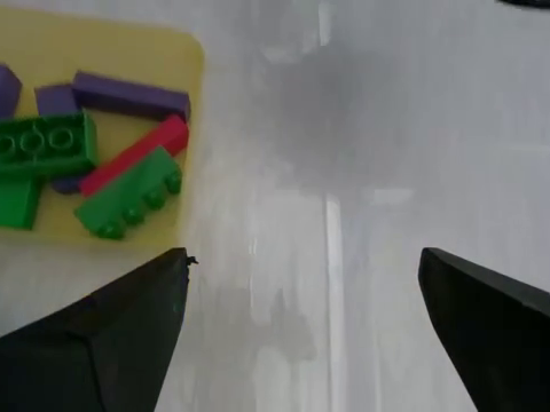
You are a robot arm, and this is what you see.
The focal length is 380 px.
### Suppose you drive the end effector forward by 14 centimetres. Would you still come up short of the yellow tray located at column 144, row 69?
yes

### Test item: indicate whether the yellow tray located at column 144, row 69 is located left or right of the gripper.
left

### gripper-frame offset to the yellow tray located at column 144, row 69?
left 10.1 centimetres, up 5.4 centimetres, forward 20.8 centimetres

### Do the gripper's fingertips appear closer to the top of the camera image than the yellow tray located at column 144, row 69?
no

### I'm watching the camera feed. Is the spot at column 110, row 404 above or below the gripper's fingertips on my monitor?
below

